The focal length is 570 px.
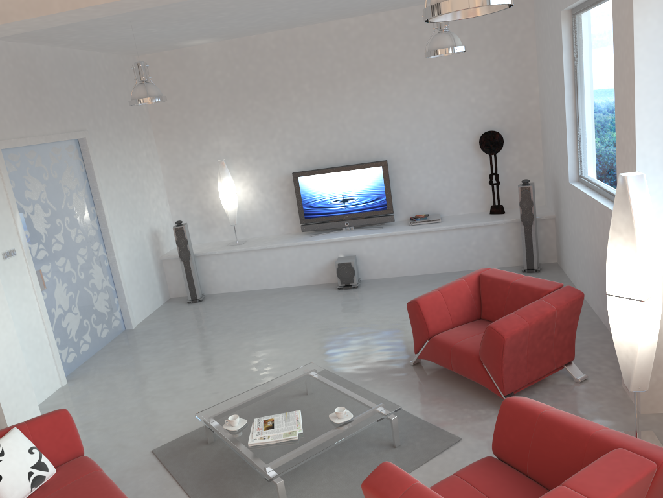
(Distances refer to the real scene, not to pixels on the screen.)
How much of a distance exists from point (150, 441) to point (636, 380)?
3.63 metres

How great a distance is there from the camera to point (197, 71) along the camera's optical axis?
823 centimetres

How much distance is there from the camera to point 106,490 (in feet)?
11.3

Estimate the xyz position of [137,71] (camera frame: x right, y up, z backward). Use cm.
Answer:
(-195, 179, -577)

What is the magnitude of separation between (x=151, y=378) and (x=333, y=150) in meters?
4.05

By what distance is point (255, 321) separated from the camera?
707 centimetres

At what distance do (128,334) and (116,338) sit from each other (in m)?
0.14

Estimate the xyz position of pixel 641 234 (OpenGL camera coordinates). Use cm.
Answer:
(178, 8, -330)

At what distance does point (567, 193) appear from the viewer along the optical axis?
654 cm

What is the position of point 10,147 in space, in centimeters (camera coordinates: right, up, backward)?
(-314, 99, -562)

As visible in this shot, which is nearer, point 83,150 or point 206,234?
point 83,150

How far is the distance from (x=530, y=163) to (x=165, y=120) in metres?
5.27

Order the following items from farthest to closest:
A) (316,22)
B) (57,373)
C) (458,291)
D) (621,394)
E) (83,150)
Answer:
(316,22) > (83,150) > (57,373) > (458,291) > (621,394)

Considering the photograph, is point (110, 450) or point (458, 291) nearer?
point (110, 450)

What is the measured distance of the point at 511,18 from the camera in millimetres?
7416

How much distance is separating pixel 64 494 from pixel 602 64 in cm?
542

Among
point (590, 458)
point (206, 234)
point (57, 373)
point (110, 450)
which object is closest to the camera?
point (590, 458)

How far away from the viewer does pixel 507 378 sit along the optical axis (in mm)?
4291

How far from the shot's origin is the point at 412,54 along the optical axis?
7.72 m

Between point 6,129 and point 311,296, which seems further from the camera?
point 311,296

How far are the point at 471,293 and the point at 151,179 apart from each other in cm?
521

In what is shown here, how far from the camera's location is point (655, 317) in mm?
3461

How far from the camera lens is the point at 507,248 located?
7602 mm
